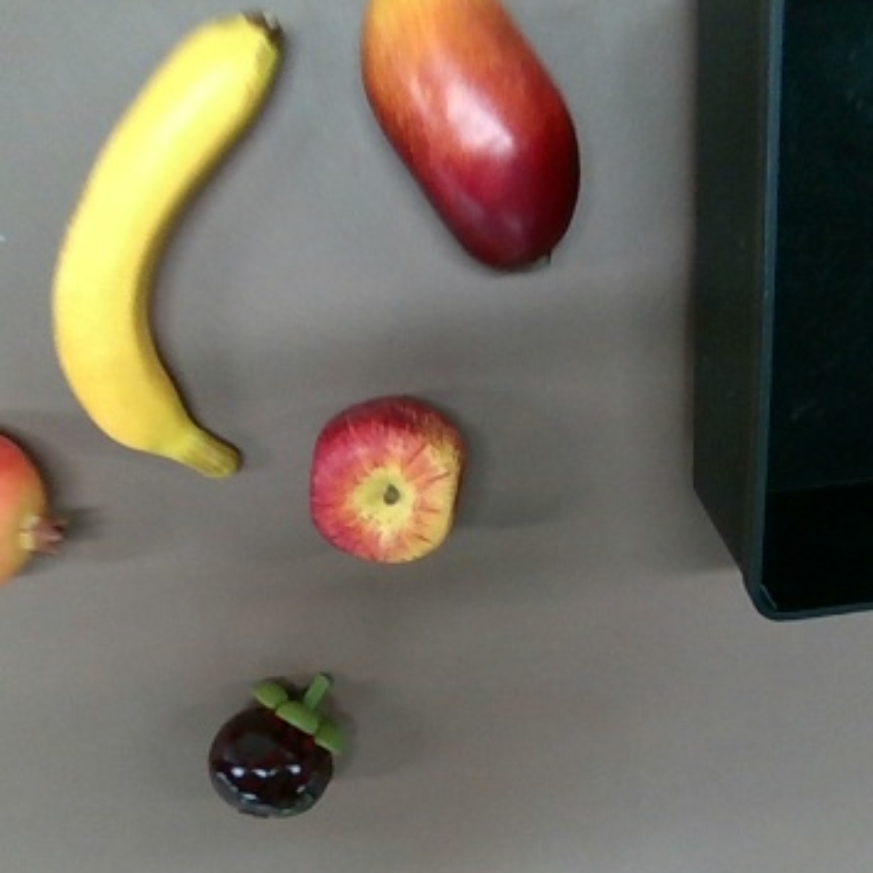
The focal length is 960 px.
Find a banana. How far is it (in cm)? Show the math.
Pixel: (205, 92)
Opposite edges: (138, 448), (180, 42)
Apparent size = sqrt((180 - 138)^2 + (448 - 42)^2) = 408 px
True size: about 16.2 cm
Distance from the camera = focal length * true size / apparent size = 960 * 16.2 / 408 = 38.1 cm
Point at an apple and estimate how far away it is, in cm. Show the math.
Pixel: (387, 458)
Opposite edges: (369, 558), (400, 396)
Apparent size = sqrt((400 - 369)^2 + (558 - 396)^2) = 165 px
True size: about 7.0 cm
Distance from the camera = focal length * true size / apparent size = 960 * 7.0 / 165 = 40.7 cm
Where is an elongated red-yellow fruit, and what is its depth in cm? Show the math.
Pixel: (468, 104)
Opposite edges: (396, 153), (539, 61)
Apparent size = sqrt((539 - 396)^2 + (153 - 61)^2) = 170 px
True size: about 6.1 cm
Distance from the camera = focal length * true size / apparent size = 960 * 6.1 / 170 = 34.4 cm
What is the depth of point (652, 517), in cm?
46.6
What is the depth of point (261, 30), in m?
0.358
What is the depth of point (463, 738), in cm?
51.6
